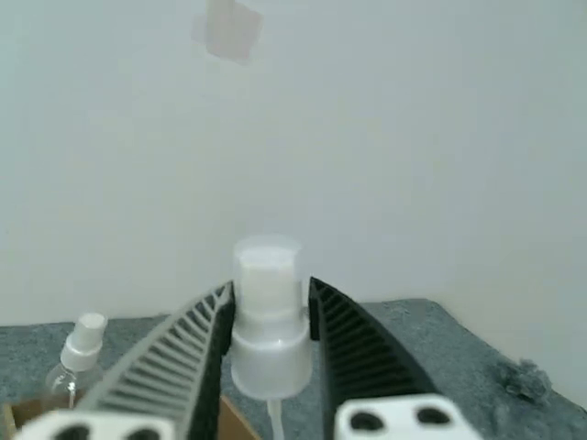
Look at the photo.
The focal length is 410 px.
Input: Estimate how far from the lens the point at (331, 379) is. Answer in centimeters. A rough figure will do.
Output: Estimated at 9 cm.
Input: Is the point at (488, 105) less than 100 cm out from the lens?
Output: yes
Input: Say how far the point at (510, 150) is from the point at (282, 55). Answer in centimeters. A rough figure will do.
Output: Close to 48 cm.
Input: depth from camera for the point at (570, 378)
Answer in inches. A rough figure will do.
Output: I'd estimate 25 in.
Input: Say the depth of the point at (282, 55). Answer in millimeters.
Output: I'd say 490 mm.
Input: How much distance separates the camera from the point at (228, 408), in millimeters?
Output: That's 360 mm.
